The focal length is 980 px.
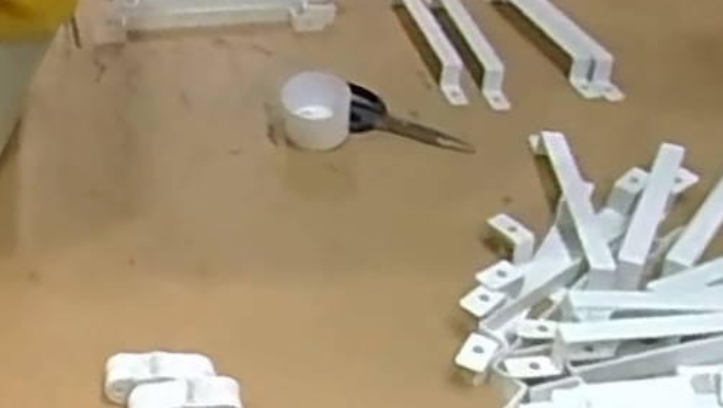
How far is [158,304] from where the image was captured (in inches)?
30.74

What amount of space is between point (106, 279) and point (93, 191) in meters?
0.133

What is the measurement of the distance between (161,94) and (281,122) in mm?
151

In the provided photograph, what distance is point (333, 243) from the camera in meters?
0.886

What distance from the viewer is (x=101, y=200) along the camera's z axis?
87.6 centimetres

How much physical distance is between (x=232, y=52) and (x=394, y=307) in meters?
0.460

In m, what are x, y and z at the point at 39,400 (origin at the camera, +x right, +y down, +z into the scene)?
(-0.236, 0.145, 0.701)

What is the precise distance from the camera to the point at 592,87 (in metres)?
1.117

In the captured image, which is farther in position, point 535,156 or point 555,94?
point 555,94

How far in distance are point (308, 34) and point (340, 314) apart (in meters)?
0.442

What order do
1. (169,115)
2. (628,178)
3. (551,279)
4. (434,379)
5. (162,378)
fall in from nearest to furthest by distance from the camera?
(162,378) < (434,379) < (551,279) < (628,178) < (169,115)

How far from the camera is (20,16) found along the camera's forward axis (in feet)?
2.469

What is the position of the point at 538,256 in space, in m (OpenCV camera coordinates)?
(0.149, 0.045, 0.863)

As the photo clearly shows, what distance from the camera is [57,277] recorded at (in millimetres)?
778

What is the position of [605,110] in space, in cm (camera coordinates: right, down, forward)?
(26.0, -10.1, 110.1)

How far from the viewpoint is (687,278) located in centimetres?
79.9

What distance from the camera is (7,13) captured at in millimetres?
742

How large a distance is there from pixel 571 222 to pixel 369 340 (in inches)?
9.16

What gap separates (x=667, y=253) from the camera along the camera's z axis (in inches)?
32.71

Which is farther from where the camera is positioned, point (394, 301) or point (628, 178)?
point (628, 178)

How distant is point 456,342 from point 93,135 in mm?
467

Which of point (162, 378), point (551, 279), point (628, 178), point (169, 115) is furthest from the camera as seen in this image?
point (169, 115)

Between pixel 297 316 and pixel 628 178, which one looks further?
pixel 628 178
